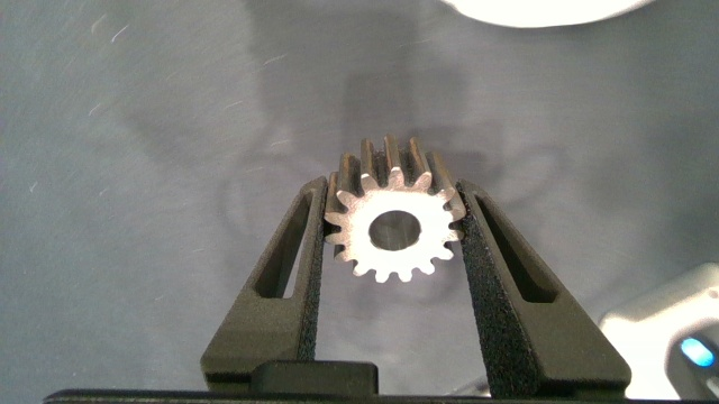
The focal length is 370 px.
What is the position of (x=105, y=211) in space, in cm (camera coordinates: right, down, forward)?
(-11.2, 0.4, 16.0)

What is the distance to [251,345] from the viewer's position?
66 millimetres

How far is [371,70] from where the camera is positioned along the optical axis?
143 mm

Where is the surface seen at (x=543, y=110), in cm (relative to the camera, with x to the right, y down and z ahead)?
(8.0, -4.0, 15.8)

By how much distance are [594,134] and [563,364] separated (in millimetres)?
139

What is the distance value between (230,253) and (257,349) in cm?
11.9

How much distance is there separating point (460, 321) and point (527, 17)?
0.160 metres

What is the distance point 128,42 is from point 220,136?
45 mm

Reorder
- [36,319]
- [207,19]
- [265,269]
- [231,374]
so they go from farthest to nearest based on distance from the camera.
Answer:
[36,319]
[207,19]
[265,269]
[231,374]

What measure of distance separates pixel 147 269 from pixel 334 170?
0.104 metres

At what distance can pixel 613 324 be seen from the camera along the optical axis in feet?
0.726

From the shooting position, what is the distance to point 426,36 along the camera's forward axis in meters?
0.139

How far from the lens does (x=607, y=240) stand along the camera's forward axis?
19.6 cm

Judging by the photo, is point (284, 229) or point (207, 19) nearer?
point (284, 229)

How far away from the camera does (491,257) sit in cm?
8.7

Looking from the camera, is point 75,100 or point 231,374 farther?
point 75,100

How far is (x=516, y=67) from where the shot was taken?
14.8cm

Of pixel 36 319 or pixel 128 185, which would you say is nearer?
pixel 128 185

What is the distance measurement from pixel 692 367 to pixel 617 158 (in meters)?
0.163

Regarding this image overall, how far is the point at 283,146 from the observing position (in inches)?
6.07

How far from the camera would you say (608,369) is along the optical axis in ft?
0.206

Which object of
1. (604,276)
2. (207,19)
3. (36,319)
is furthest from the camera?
(604,276)

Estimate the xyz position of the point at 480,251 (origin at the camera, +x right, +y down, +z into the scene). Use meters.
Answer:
(0.032, 0.013, 0.095)
